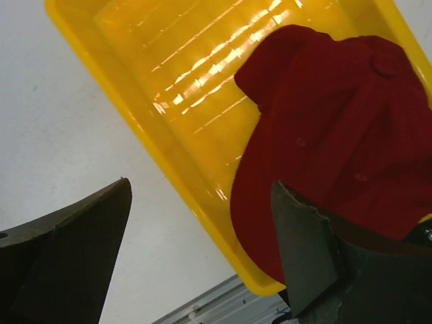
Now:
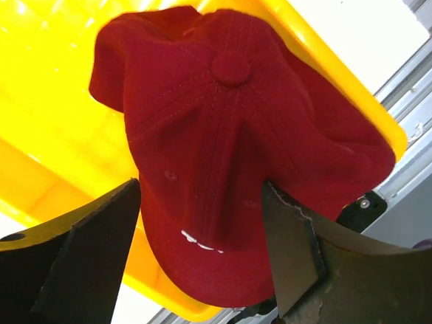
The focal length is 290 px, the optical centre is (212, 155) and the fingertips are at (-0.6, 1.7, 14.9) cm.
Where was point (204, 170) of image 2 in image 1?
[340, 138]
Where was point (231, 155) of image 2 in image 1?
[367, 130]
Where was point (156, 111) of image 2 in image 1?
[320, 85]
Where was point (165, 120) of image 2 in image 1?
[325, 92]
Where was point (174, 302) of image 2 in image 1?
[246, 269]
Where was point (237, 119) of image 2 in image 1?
[382, 102]
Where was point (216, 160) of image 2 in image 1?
[354, 132]
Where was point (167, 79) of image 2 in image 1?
[336, 63]
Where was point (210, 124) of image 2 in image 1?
[359, 104]
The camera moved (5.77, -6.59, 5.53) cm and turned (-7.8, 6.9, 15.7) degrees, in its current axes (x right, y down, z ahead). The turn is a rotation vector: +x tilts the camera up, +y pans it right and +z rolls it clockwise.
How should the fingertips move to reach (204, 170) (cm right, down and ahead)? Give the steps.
Same point in image 1: (340, 138)
Lens distortion: small
With the camera's turn undone = (340, 138) rotated by (7.8, -6.9, -15.7) degrees = (289, 71)
Parallax in y = 71 - 170 = -99 px
Pixels from centre = 71 - 155 = -84 px
Depth = (focal length * move down - pixels from centre * move ahead) / parallax = (290 * (-6.59) - (-84) * 5.53) / (-99) = (-1911.1 - (-464.52)) / (-99) = -1446.58 / (-99) = 14.6 cm
Right of the camera = (x - centre x) * depth / focal length = (204 - 212) * 14.6 / 290 = -0.4 cm
Down from the camera = (y - centre y) * depth / focal length = (170 - 155) * 14.6 / 290 = 0.8 cm
Offset = (right, down, depth) - fingertips = (-0.4, 0.8, 14.6) - (-0.6, 1.7, 14.9) = (0.2, -0.9, -0.3) cm
Is that point where the fingertips would close? yes
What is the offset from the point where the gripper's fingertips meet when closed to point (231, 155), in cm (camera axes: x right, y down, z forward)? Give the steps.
Same point in image 1: (367, 130)
Lens distortion: small
With the camera's turn undone = (367, 130) rotated by (7.8, -6.9, -15.7) degrees = (312, 57)
Parallax in y = 57 - 155 = -98 px
Pixels from centre = 57 - 155 = -98 px
Depth = (focal length * move down - pixels from centre * move ahead) / parallax = (290 * (-6.59) - (-98) * 5.53) / (-98) = (-1911.1 - (-541.94)) / (-98) = -1369.16 / (-98) = 14.0 cm
Right of the camera = (x - centre x) * depth / focal length = (231 - 212) * 14.0 / 290 = 0.9 cm
Down from the camera = (y - centre y) * depth / focal length = (155 - 155) * 14.0 / 290 = 0.0 cm
Offset = (right, down, depth) - fingertips = (0.9, 0.0, 14.0) - (-0.6, 1.7, 14.9) = (1.5, -1.7, -0.9) cm
Is that point where the fingertips would close? maybe
